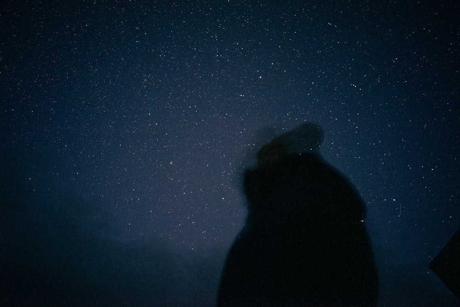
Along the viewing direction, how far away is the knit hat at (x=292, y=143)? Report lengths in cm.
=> The knit hat at (x=292, y=143) has a depth from the camera of 84.1 centimeters.
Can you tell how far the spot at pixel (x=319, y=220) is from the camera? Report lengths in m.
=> The range from the camera to the spot at pixel (x=319, y=220) is 0.852 meters.
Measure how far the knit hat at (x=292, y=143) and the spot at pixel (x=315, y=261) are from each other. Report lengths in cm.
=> The real-world distance between the knit hat at (x=292, y=143) and the spot at pixel (x=315, y=261) is approximately 40.5 centimeters.
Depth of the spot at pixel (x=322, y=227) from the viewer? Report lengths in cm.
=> The estimated depth of the spot at pixel (x=322, y=227) from the camera is 84.9 centimeters.
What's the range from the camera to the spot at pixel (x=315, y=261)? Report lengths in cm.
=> The spot at pixel (x=315, y=261) is at a depth of 86.7 centimeters.
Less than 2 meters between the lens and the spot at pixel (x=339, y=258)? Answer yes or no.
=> yes
